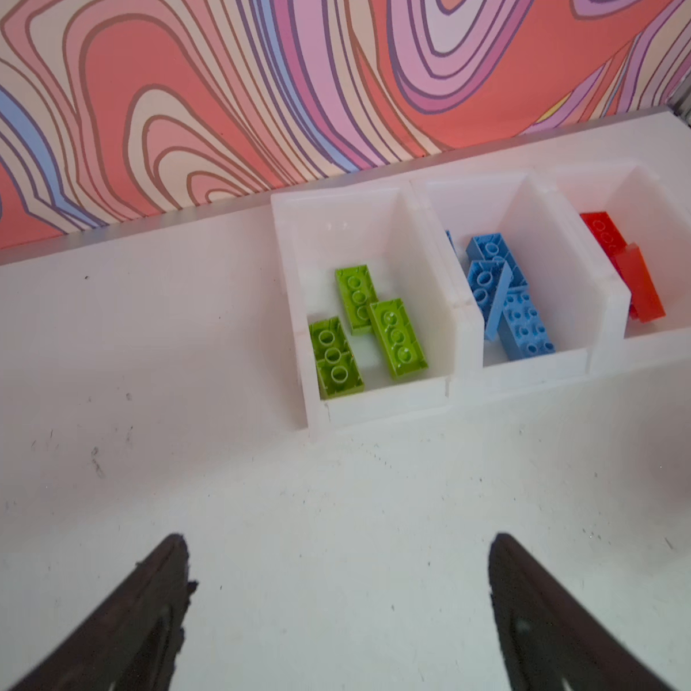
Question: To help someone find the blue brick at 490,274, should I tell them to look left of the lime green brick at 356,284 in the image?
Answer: No.

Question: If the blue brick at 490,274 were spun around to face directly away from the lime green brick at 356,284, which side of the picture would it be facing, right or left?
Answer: Right.

